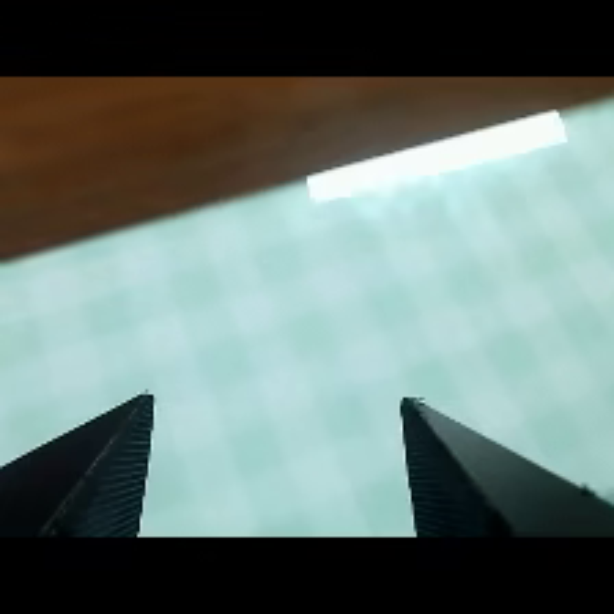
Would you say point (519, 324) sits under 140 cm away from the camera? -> Yes.
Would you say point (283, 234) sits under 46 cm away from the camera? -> No.
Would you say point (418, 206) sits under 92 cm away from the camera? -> Yes.
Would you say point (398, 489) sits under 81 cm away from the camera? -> Yes.
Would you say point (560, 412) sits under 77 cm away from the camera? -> Yes.
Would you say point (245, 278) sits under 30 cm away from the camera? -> No.
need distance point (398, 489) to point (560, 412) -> Around 15.6 cm.
